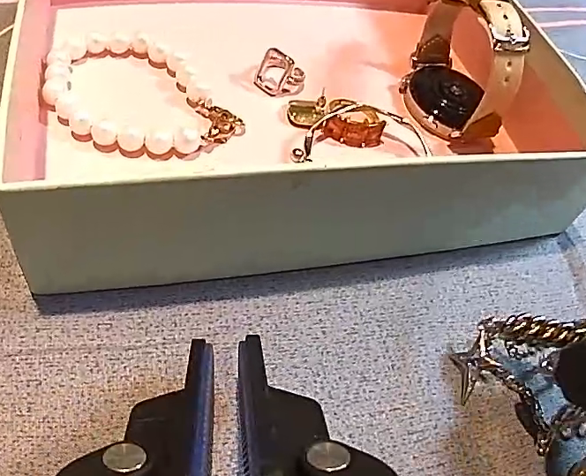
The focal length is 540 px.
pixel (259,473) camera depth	7.8 cm
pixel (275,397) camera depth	9.7 cm
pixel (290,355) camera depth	14.6 cm
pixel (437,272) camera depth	17.6 cm
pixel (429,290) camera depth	17.1 cm
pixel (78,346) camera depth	13.4 cm
